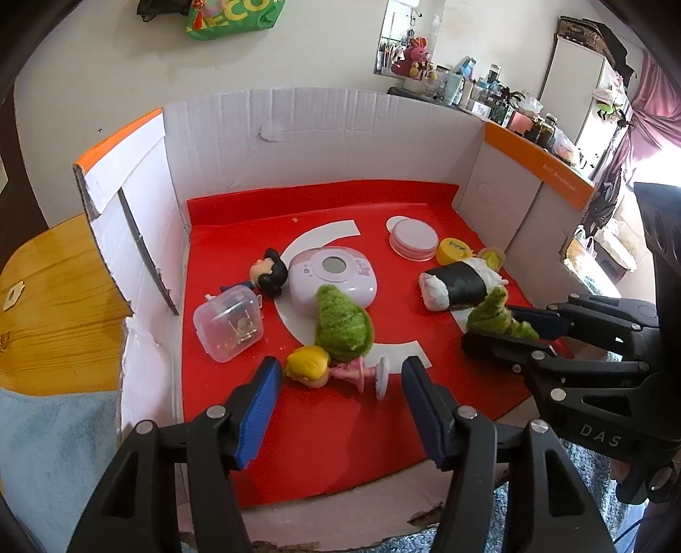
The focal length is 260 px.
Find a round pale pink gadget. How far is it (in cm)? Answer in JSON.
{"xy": [415, 240], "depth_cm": 19.4}
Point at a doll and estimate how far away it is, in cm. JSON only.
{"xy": [268, 273], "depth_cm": 14.5}
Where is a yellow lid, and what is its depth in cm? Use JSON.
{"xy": [452, 250], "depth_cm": 18.9}
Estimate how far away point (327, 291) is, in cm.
12.3
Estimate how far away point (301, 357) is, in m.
0.113
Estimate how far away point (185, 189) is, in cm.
15.9
